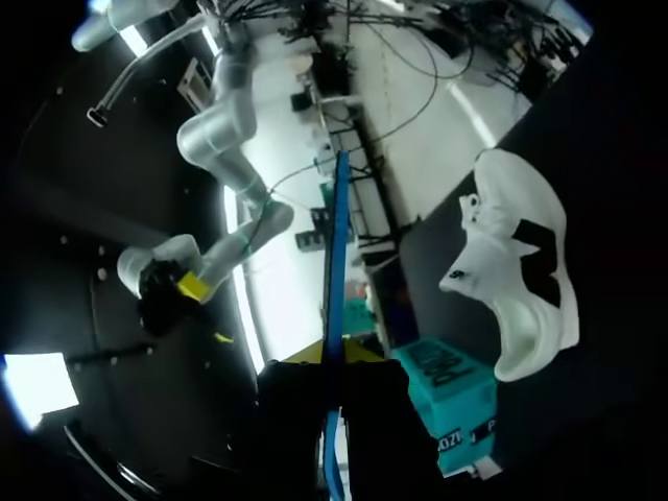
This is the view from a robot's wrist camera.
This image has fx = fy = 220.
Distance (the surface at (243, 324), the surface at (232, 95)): 293.5 cm
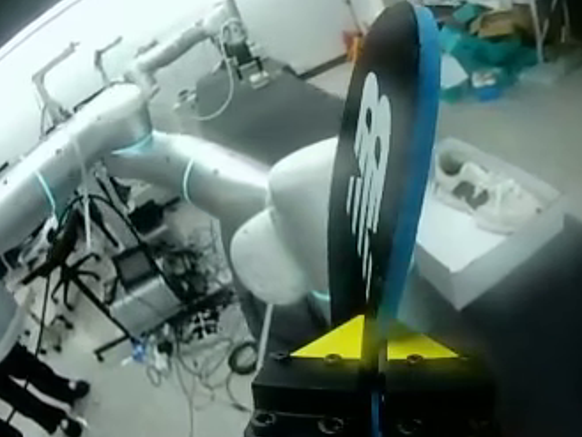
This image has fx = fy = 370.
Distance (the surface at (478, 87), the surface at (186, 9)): 347.8 cm
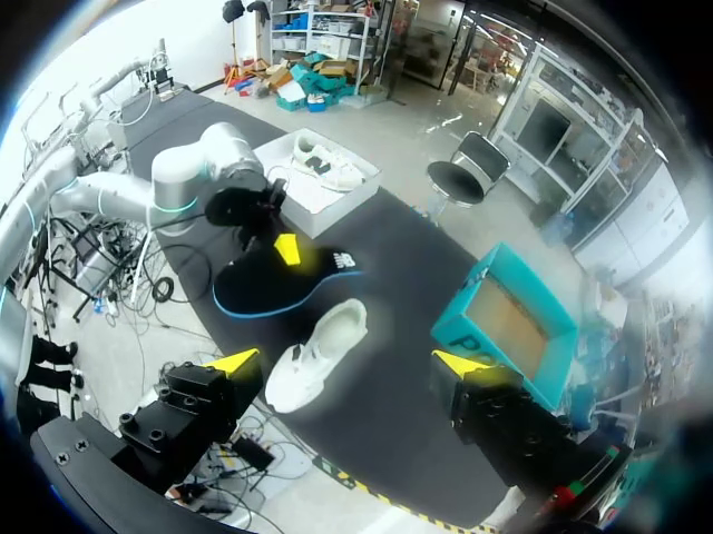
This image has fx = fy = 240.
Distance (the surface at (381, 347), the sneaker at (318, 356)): 22.1 cm
